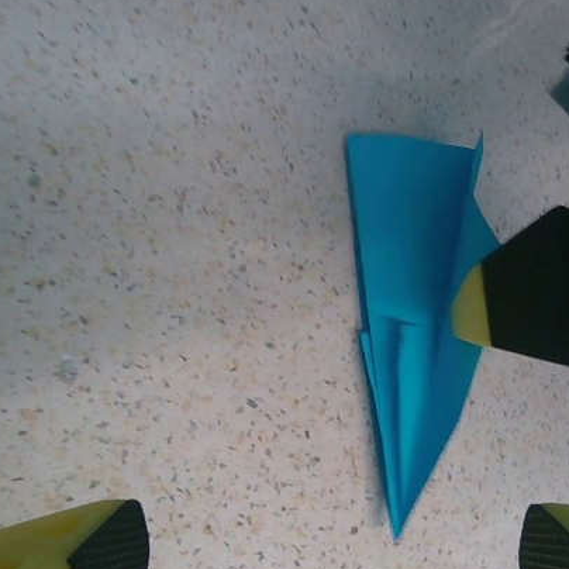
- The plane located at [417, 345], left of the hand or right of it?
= right
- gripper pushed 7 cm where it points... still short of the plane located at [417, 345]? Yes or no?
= yes
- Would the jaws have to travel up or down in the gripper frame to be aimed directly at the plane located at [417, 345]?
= down
